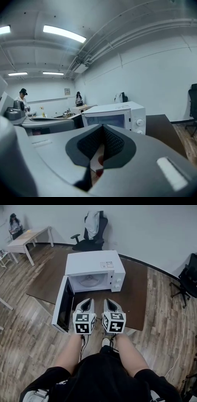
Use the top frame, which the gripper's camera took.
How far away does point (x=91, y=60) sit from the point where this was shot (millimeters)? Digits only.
2257
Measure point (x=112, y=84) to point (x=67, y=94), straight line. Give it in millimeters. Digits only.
3835
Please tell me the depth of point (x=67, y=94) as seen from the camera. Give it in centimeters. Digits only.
453
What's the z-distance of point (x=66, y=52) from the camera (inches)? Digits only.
78
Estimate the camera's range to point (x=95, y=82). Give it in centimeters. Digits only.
300
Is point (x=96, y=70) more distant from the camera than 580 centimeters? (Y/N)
N
